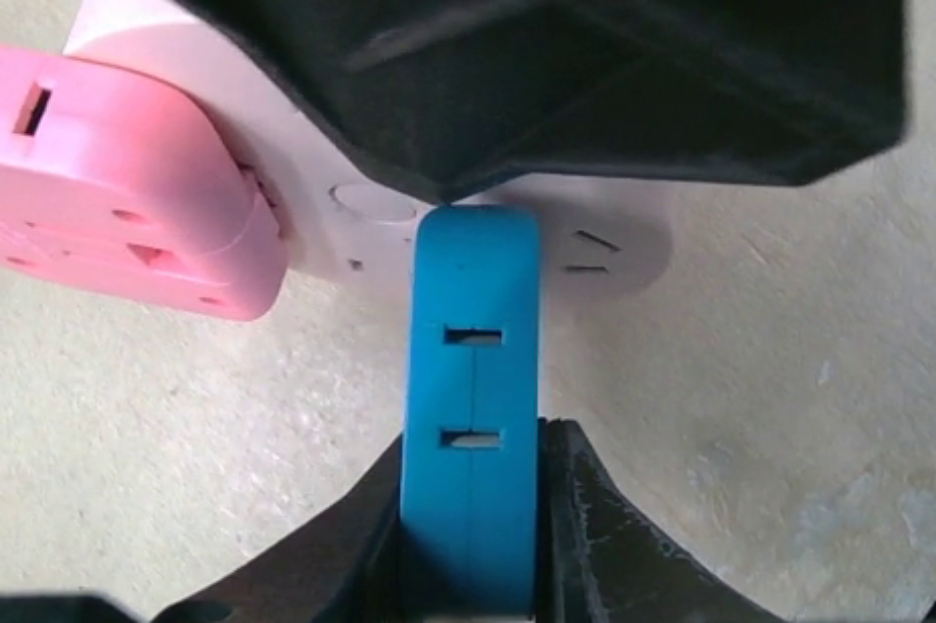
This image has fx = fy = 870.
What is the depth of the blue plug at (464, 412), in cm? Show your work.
Real size ≈ 1.6 cm
Edge pixels: (404, 412), (536, 414)
Size in pixels = √((536 − 404)² + (414 − 412)²) = 132 px
Distance = focal length × real size / size in pixels = 870 × 1.6 / 132 = 10.5 cm
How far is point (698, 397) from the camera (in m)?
0.190
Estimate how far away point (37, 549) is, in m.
0.233
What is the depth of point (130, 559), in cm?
22.6
